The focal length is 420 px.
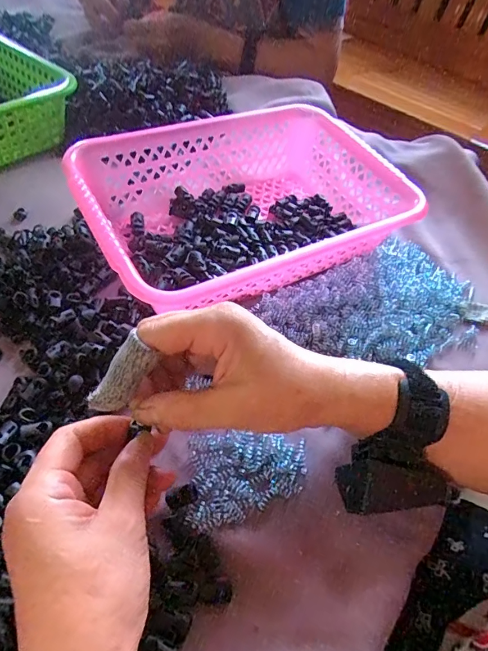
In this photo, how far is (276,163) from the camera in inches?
21.05

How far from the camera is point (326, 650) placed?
0.788 ft

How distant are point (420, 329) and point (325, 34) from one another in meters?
0.716

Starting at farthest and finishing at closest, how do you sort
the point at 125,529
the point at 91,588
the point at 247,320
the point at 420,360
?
the point at 420,360
the point at 247,320
the point at 125,529
the point at 91,588

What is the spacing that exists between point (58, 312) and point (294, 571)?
266 mm

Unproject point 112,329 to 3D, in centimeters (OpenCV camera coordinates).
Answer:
(-11.1, 0.3, 35.5)

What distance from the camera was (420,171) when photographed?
56.5 cm

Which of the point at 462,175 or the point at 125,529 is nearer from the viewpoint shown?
the point at 125,529

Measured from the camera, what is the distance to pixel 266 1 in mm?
791

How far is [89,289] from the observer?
1.272 ft

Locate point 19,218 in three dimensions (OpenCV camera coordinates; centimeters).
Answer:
(-24.2, -11.6, 45.4)

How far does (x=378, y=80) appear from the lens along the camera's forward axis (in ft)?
4.708

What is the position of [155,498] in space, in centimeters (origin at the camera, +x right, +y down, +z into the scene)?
(-5.8, 11.4, 27.6)

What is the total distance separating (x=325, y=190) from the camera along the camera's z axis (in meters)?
0.516

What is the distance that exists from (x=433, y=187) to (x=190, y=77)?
1.274ft

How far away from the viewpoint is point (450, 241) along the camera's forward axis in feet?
1.634

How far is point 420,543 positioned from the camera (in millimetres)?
281

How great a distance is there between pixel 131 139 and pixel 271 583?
40.1 cm

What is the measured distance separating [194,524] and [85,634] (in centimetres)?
11.1

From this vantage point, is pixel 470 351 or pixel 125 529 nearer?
pixel 125 529

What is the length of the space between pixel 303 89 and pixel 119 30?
1.100ft

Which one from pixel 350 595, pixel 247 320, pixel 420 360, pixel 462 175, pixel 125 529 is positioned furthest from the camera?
pixel 462 175

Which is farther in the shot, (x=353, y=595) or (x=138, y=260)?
(x=138, y=260)
